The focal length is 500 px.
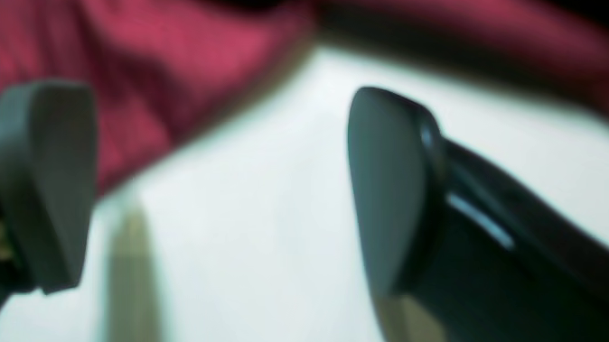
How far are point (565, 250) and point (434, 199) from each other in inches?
0.72

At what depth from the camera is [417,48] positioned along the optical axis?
0.143 metres

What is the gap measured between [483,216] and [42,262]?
69 millimetres

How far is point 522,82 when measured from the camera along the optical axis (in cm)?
13.9

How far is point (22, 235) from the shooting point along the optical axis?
0.074m

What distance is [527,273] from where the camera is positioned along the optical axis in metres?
0.067

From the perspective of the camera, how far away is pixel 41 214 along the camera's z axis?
0.073 meters

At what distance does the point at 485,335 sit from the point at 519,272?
0.013 m

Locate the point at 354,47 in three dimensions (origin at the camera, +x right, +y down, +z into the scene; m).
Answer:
(0.014, -0.035, 0.145)

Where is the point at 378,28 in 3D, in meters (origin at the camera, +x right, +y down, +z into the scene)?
(0.020, -0.041, 0.145)

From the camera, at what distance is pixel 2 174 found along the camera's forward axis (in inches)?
2.71

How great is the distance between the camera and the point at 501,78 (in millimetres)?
139

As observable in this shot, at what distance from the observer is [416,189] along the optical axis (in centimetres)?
8.0

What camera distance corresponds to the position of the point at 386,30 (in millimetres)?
144

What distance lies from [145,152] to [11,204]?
0.078 metres

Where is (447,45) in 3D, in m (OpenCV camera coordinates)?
(0.038, -0.034, 0.142)
